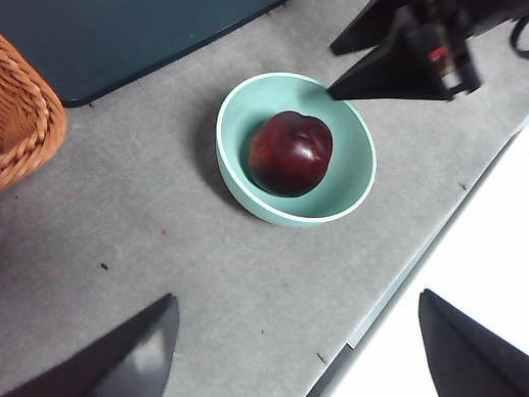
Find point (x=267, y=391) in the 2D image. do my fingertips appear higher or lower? Higher
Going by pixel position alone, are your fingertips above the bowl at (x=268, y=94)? No
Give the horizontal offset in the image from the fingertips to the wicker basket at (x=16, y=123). Left 17 centimeters
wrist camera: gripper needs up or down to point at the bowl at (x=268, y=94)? Up
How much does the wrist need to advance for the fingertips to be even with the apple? 21 centimeters
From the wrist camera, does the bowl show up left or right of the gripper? Left
